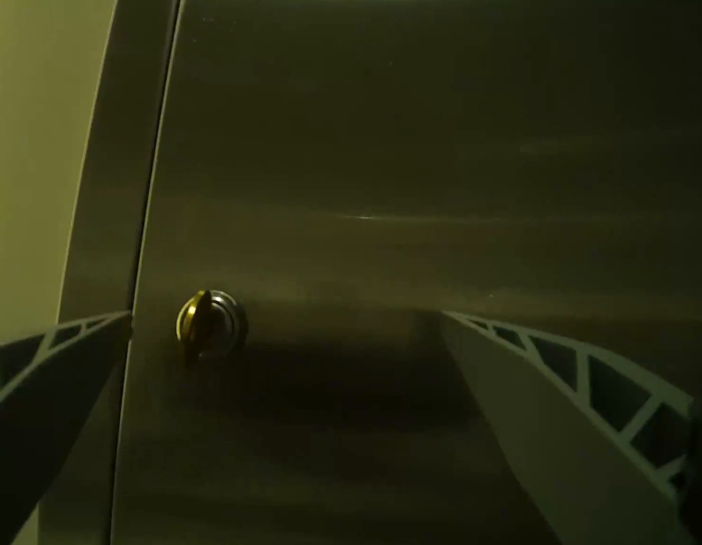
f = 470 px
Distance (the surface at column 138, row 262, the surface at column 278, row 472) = 78 millimeters
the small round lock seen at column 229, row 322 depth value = 141 millimeters
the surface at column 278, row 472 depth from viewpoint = 141 millimeters
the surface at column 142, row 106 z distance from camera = 145 millimeters
